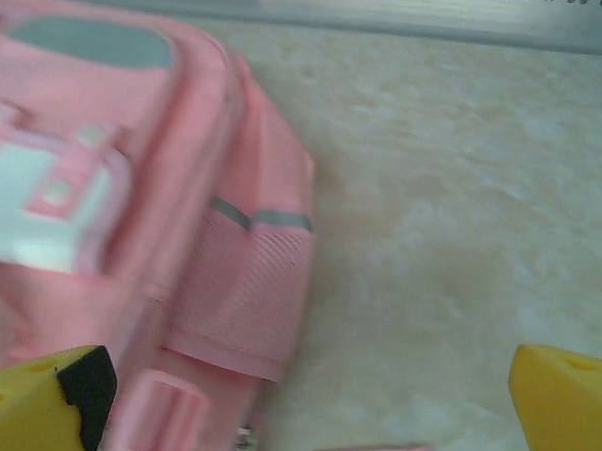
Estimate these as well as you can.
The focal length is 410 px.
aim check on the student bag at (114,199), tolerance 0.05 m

no

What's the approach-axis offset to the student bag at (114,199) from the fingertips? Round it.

Roughly 10 cm.

